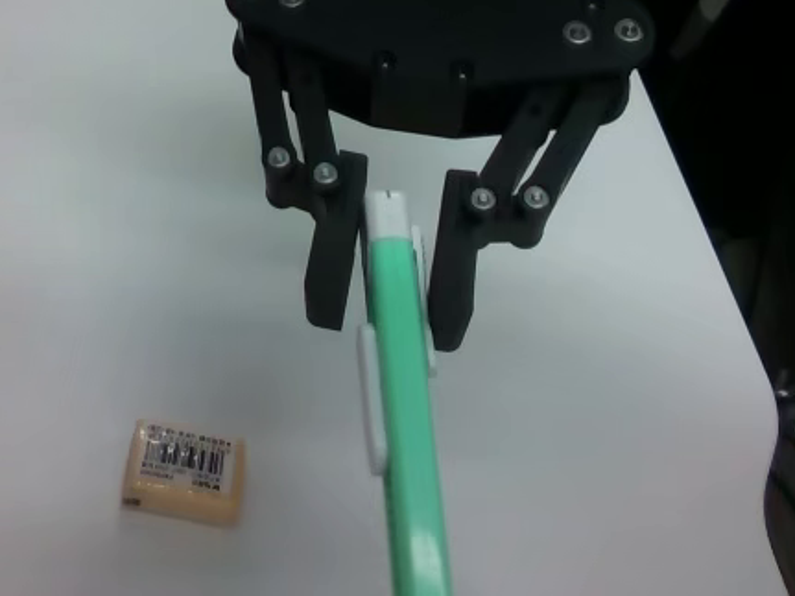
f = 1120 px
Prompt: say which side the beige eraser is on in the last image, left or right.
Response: left

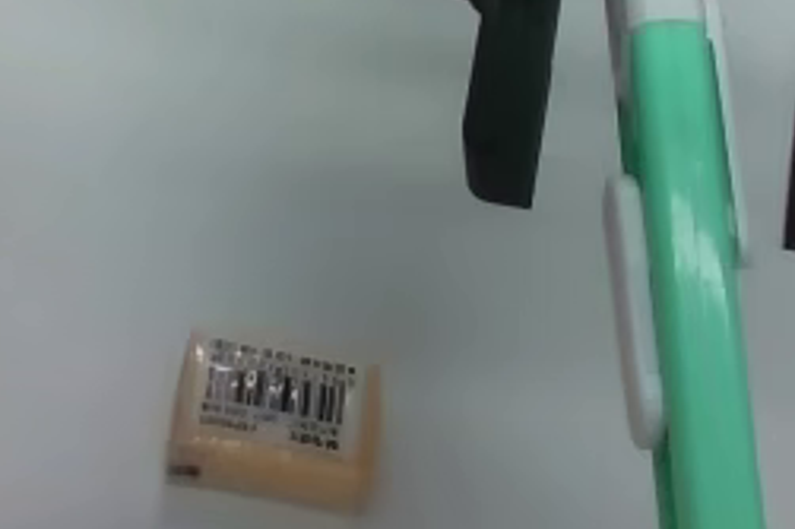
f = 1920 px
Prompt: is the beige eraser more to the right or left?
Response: left

